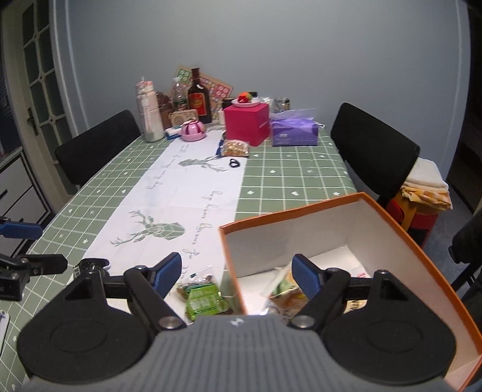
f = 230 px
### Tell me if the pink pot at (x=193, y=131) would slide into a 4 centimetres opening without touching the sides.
No

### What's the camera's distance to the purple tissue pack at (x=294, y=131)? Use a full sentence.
From the lens, the purple tissue pack at (x=294, y=131) is about 66.7 centimetres away.

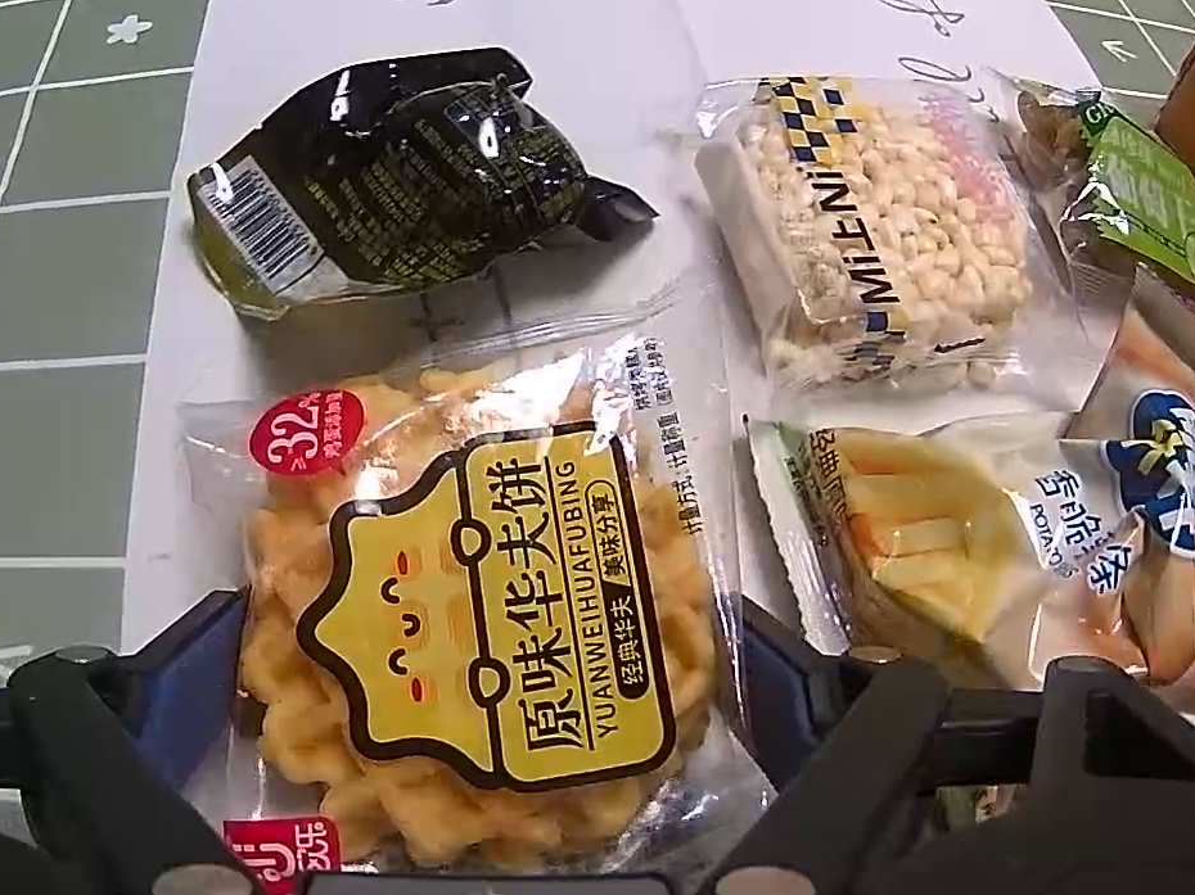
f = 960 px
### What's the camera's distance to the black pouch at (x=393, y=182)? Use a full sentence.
From the lens, the black pouch at (x=393, y=182) is about 20.5 centimetres away.

